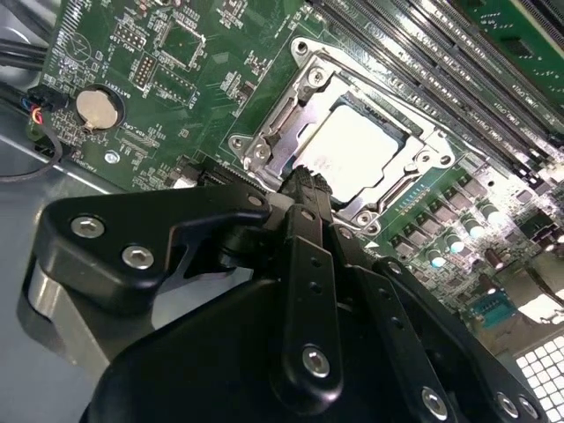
[request] So which is further, the cpu cover at pixel [287, 140] or the spot at [94, 255]?
[reply] The cpu cover at pixel [287, 140].
[request] So which is further, the coin battery at pixel [96, 107] or the spot at [311, 361]?
[reply] The coin battery at pixel [96, 107].
[request] So which is further, the spot at [513, 263] or the spot at [246, 74]?
[reply] The spot at [513, 263].
[request] So which is further, the spot at [126, 18] or the spot at [330, 349]?
[reply] The spot at [126, 18].
[request] Give me the depth of the spot at [367, 33].
[reply] 14.9 centimeters.
[request] What is the Euclidean distance between the coin battery at pixel [96, 107] and the spot at [126, 18]?
[reply] 4.4 centimeters.
